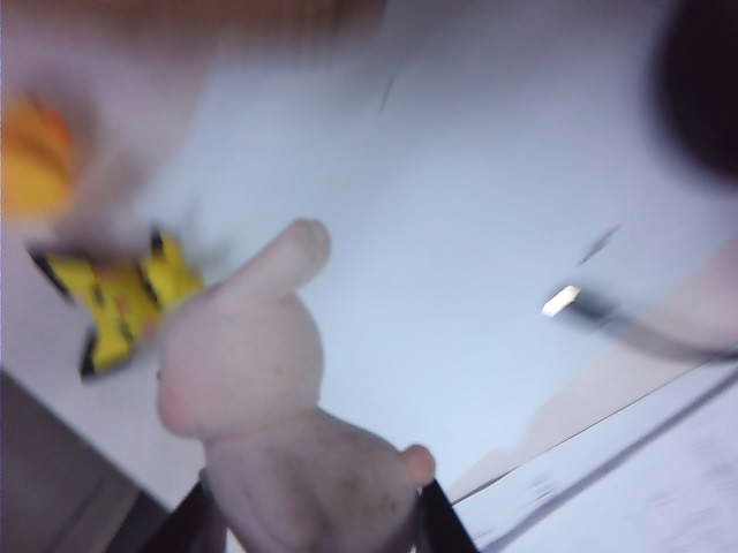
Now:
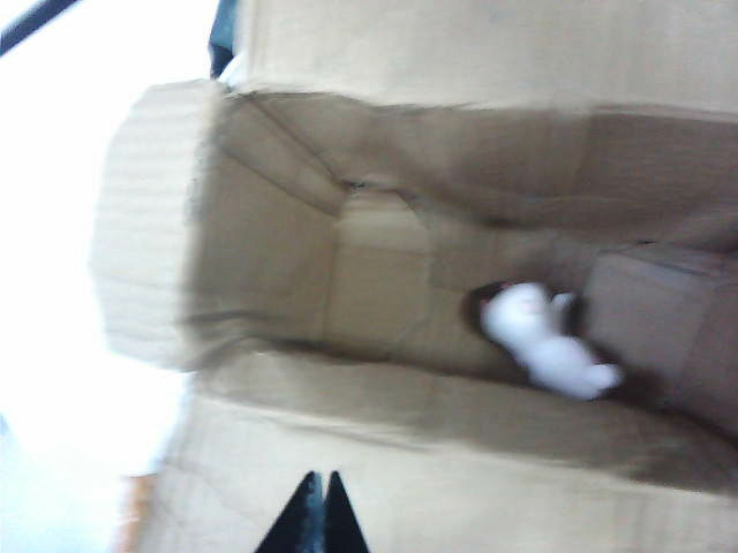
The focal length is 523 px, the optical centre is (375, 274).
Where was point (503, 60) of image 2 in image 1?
out of view
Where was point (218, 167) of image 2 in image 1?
out of view
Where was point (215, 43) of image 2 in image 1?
out of view
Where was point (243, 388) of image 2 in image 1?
out of view
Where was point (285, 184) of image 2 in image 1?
out of view
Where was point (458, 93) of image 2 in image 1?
out of view
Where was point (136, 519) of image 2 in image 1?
out of view
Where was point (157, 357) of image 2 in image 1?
out of view
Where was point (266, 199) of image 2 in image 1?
out of view
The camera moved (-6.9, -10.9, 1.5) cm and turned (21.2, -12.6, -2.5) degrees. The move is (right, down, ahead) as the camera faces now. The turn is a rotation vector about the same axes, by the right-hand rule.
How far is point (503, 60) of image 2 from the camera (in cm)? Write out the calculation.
Match in image 1: out of view, so can't triangulate
Depth by eye ≈ 15.9 cm
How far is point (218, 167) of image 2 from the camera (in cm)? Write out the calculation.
Match in image 1: out of view, so can't triangulate
Depth by eye ≈ 18.0 cm
